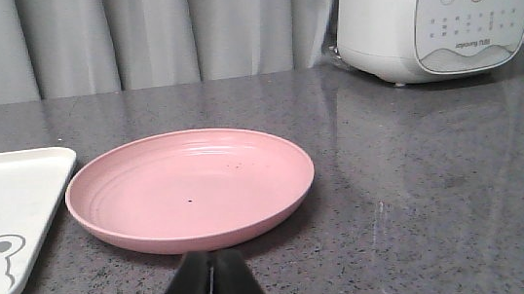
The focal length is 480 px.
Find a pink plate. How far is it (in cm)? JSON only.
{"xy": [199, 190], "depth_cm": 41.2}
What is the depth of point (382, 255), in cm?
31.6
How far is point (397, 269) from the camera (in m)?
0.303
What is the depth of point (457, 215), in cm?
35.1
